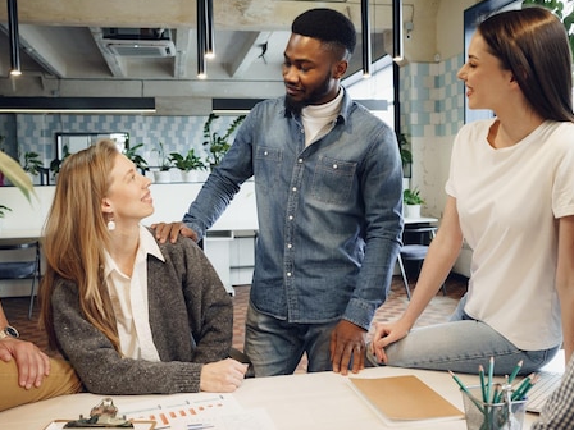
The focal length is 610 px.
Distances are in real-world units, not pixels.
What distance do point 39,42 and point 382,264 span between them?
389 inches

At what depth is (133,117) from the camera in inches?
551

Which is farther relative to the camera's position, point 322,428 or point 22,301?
point 22,301

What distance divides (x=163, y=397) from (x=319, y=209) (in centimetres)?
86

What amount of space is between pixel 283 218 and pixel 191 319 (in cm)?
48

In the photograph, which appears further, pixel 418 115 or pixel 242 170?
pixel 418 115

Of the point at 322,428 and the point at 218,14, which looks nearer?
the point at 322,428

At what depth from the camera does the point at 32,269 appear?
627cm

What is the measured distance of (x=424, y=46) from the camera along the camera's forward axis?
7892mm

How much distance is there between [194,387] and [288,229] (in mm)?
763

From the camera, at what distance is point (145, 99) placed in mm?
11856

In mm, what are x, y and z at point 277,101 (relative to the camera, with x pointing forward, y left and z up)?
(2310, 36, 427)

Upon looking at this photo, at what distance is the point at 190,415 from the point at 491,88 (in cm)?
108

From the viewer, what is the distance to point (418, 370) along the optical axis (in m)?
1.62

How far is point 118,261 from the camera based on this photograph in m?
1.85

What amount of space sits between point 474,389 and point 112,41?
28.2ft

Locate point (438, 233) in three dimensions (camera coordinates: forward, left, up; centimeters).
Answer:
(180, -45, -5)

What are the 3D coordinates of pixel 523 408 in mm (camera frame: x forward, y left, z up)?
(1141, -443, -363)

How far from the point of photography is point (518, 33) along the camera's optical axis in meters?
1.50

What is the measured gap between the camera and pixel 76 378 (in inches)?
61.4

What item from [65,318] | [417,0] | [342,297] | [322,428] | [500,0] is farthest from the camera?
[417,0]

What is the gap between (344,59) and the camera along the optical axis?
2.14 metres

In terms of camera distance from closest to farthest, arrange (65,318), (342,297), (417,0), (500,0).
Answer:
(65,318), (342,297), (500,0), (417,0)
